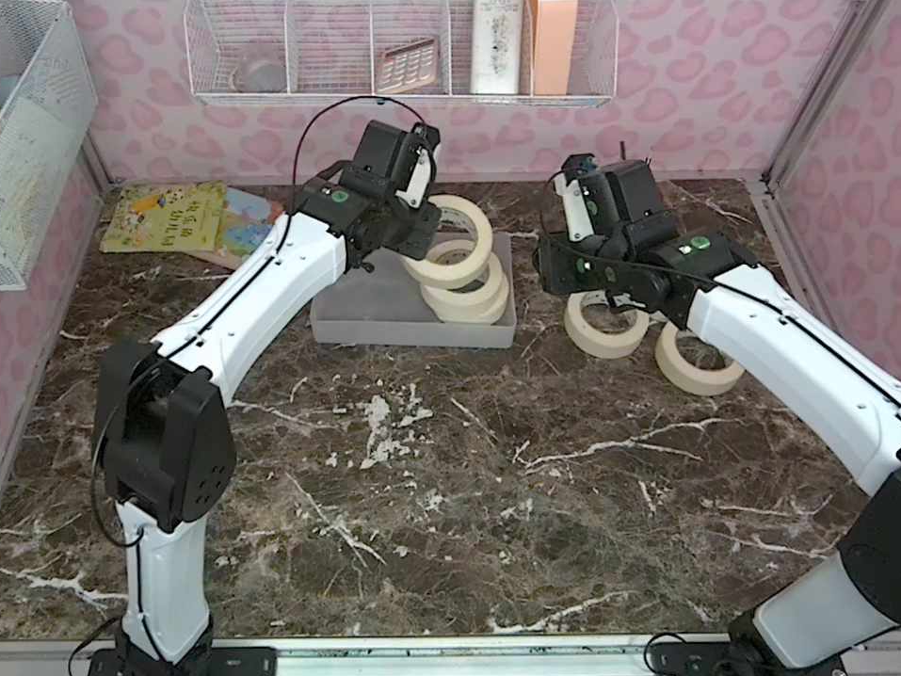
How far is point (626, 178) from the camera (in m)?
0.629
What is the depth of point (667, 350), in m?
0.981
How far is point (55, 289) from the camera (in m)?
1.142
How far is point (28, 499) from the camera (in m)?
0.889
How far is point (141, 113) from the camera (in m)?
1.163
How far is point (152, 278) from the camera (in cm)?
111.2
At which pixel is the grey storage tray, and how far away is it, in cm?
(378, 302), 106.5 cm
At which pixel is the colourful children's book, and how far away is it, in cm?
(220, 222), 116.2 cm
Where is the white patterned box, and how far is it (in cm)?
(495, 17), 93.9 cm
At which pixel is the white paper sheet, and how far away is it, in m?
(21, 143), 0.878 m
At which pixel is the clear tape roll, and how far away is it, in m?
(261, 67), 0.951 m
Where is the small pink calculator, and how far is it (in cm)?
(402, 67), 96.3 cm
